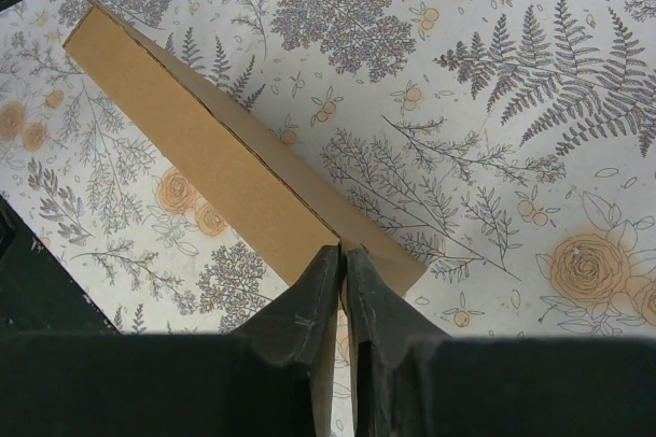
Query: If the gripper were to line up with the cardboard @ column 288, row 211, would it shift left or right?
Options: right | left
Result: left
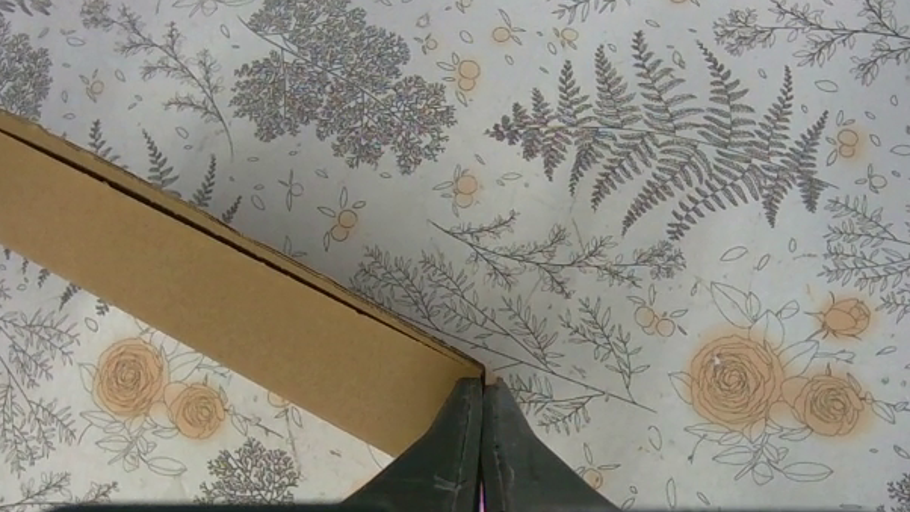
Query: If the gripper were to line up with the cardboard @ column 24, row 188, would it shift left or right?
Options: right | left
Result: left
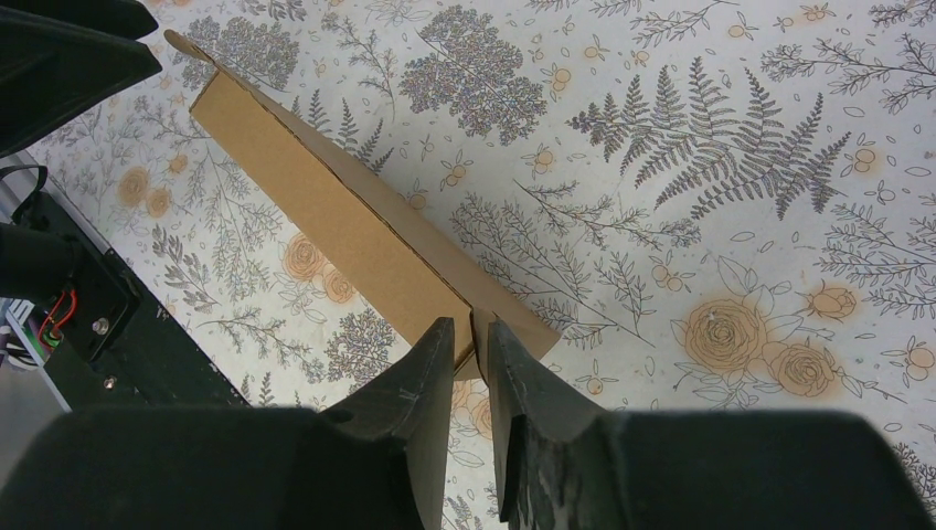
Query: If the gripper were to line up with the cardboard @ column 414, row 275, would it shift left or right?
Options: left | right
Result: left
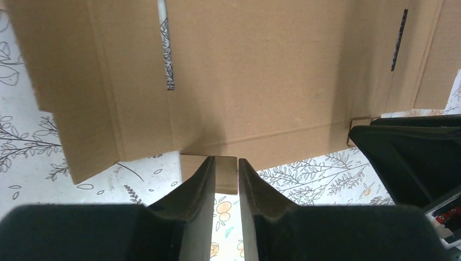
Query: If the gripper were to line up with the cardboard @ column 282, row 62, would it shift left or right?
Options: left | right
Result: right
